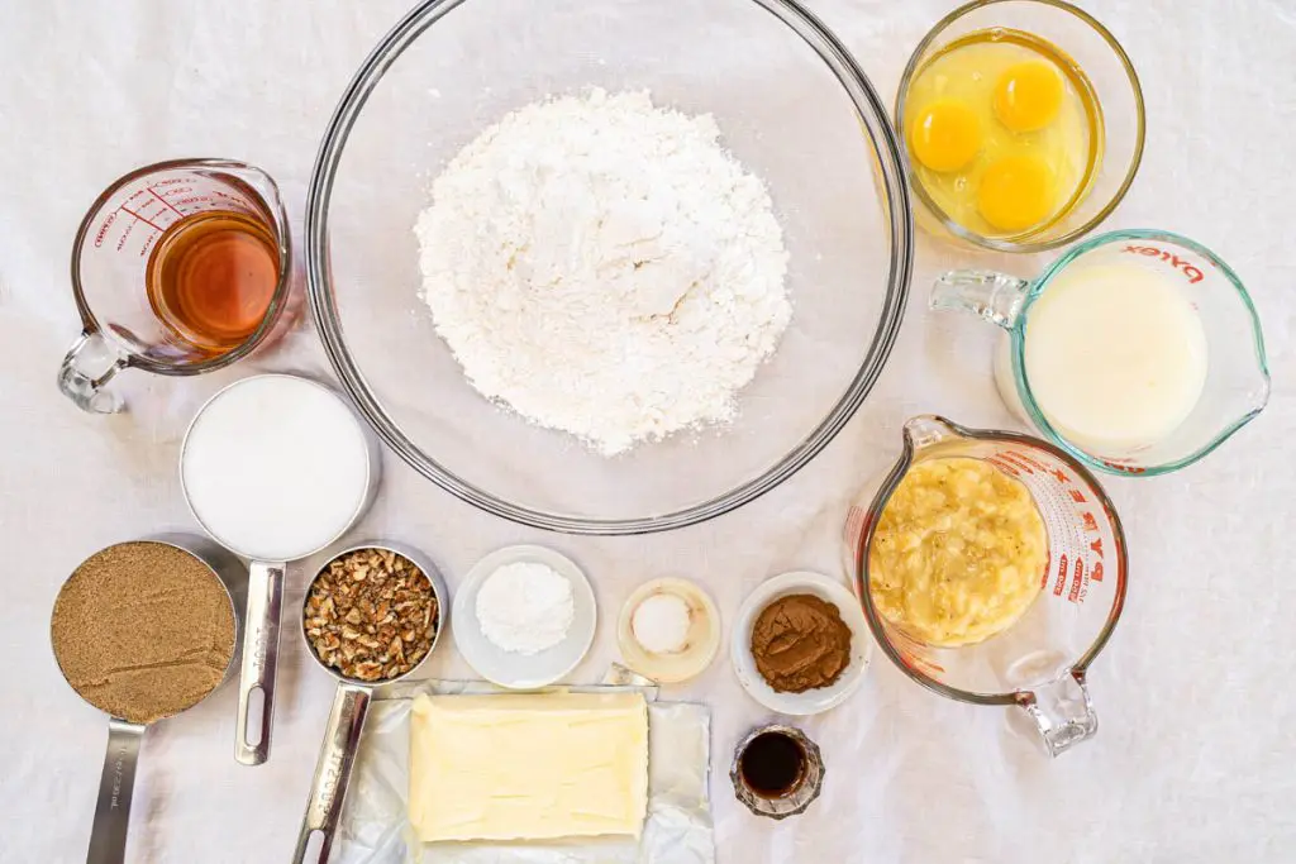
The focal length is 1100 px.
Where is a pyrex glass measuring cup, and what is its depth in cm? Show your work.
Location: (1053, 614)
Opposite edges: (940, 418), (1068, 746)
Size in the image = sqrt((1068 - 940)^2 + (746 - 418)^2) = 352 px
Actual size: about 16.0 cm
Depth = focal length * actual size / size in the image = 1100 * 16.0 / 352 = 50.0 cm
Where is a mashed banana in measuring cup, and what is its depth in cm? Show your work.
Location: (957, 552)
Opposite edges: (923, 641), (990, 466)
Size in the image = sqrt((990 - 923)^2 + (641 - 466)^2) = 187 px
Actual size: about 8.5 cm
Depth = focal length * actual size / size in the image = 1100 * 8.5 / 187 = 50.0 cm
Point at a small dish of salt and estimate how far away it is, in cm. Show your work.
Location: (524, 616)
Opposite edges: (473, 667), (576, 564)
Size in the image = sqrt((576 - 473)^2 + (667 - 564)^2) = 146 px
Actual size: about 7.0 cm
Depth = focal length * actual size / size in the image = 1100 * 7.0 / 146 = 52.7 cm
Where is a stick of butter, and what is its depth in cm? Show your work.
Location: (527, 765)
Opposite edges: (410, 771), (646, 760)
Size in the image = sqrt((646 - 410)^2 + (771 - 760)^2) = 236 px
Actual size: about 11.3 cm
Depth = focal length * actual size / size in the image = 1100 * 11.3 / 236 = 52.7 cm
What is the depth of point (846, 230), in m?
0.510
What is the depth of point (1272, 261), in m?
0.540
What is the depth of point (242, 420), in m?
0.527
